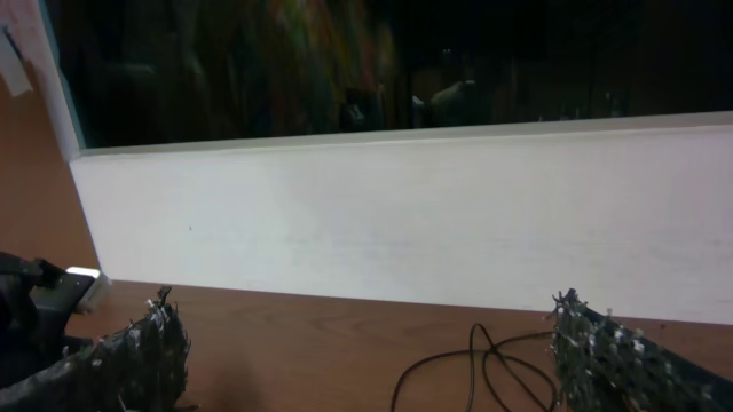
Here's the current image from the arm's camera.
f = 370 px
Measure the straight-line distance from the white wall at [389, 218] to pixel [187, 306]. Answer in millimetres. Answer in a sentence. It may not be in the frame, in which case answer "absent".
Pixel [187, 306] lies at a distance from the white wall at [389, 218] of about 545 mm.
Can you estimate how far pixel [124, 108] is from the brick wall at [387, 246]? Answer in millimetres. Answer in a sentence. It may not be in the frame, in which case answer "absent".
absent
